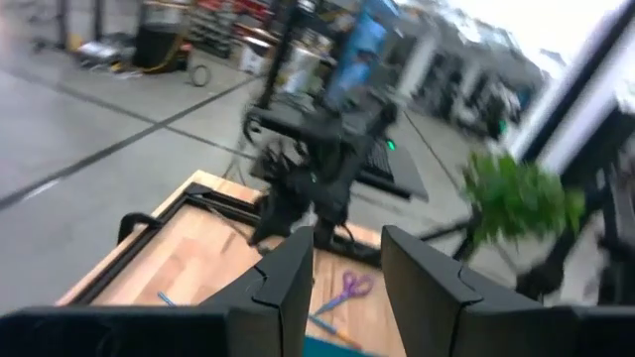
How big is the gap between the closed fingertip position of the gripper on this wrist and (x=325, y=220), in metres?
0.727

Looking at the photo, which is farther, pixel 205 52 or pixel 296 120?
pixel 205 52

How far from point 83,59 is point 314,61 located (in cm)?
368.5

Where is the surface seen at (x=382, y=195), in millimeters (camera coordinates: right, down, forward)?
(653, 149, 3374)

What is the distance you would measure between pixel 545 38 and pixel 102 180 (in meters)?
6.091

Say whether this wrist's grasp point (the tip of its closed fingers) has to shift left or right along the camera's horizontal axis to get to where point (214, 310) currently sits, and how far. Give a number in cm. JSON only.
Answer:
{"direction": "left", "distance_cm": 2.2}

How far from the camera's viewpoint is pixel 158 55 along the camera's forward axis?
4.235 metres

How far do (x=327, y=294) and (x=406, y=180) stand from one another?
77.1cm

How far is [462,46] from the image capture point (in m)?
5.370

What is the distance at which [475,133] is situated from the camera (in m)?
5.740

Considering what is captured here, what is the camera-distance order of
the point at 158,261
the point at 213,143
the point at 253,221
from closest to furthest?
the point at 158,261 < the point at 253,221 < the point at 213,143

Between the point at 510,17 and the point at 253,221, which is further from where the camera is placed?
the point at 510,17

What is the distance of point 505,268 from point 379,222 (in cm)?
127.9

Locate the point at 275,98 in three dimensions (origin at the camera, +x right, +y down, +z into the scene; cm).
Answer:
(-19.9, -36.8, 142.3)

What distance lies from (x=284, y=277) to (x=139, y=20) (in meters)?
5.067

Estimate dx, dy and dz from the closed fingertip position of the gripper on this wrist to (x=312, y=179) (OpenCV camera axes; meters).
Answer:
(-0.023, -0.022, 0.397)

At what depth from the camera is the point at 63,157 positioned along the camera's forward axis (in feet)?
7.165

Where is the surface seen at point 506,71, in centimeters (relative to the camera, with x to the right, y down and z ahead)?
(309.3, -182.4, 528.4)

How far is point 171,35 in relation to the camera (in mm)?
4223

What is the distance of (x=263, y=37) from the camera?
17.861 feet

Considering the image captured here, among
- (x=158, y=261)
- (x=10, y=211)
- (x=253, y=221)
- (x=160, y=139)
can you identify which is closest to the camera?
(x=158, y=261)

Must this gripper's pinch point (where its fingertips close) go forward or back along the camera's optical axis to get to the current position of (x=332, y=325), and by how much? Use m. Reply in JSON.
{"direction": "forward", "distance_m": 0.541}

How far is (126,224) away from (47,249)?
1.284 m

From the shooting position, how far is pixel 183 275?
2.065ft

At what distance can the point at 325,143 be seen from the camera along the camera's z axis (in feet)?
1.622

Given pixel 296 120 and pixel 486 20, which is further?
pixel 486 20

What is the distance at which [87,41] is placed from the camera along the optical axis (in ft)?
12.992
